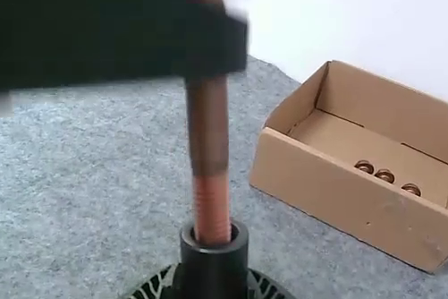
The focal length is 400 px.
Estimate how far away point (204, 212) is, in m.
0.110
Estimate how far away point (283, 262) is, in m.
0.341
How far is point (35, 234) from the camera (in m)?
0.321
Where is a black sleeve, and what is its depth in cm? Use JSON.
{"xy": [214, 288], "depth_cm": 11.5}
